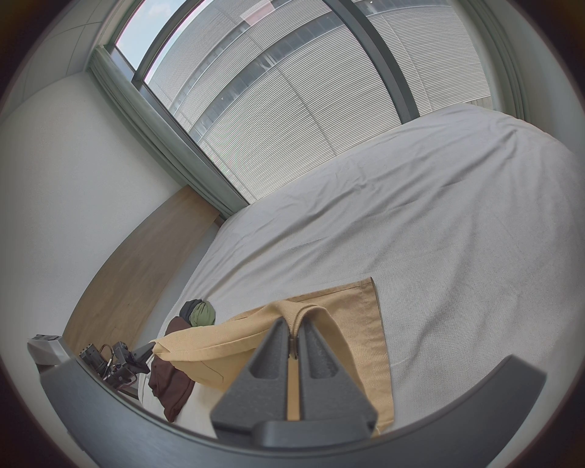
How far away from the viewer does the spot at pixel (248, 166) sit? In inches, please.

44.5 inches

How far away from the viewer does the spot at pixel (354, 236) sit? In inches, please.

14.2 inches

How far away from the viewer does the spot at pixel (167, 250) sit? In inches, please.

35.1 inches

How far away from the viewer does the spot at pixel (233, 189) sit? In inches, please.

49.5 inches

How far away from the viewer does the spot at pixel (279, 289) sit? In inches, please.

15.3 inches

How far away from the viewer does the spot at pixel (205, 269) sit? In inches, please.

32.4 inches

